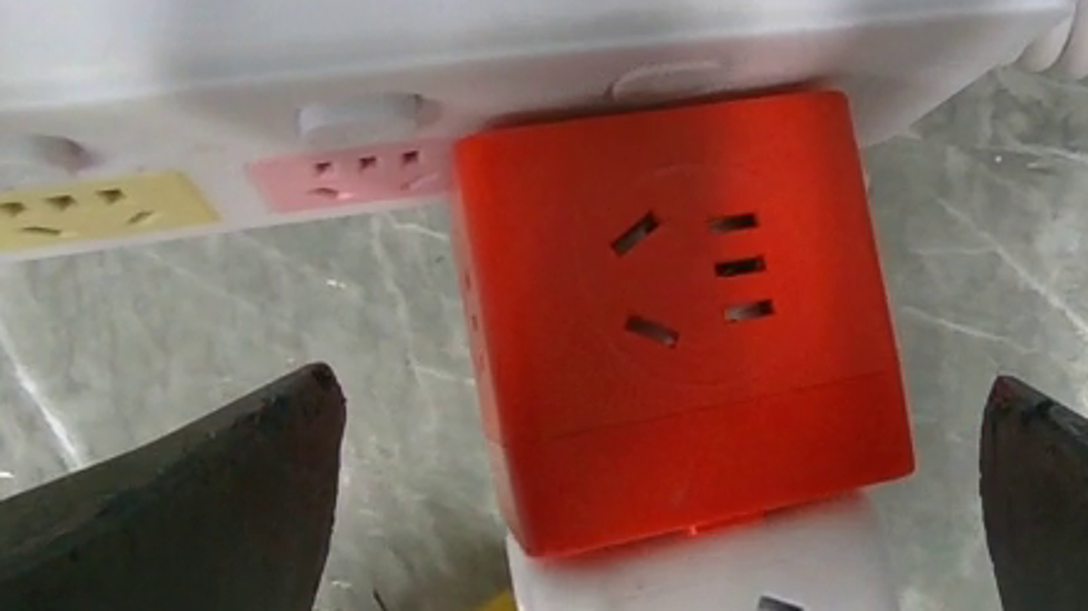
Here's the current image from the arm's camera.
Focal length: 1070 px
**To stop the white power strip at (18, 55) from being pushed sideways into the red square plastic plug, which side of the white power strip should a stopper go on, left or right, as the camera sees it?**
right

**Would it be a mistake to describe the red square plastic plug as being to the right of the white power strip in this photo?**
no

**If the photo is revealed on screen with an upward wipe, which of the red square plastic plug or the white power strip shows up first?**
the red square plastic plug

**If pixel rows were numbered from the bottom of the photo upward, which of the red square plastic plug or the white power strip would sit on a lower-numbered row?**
the red square plastic plug

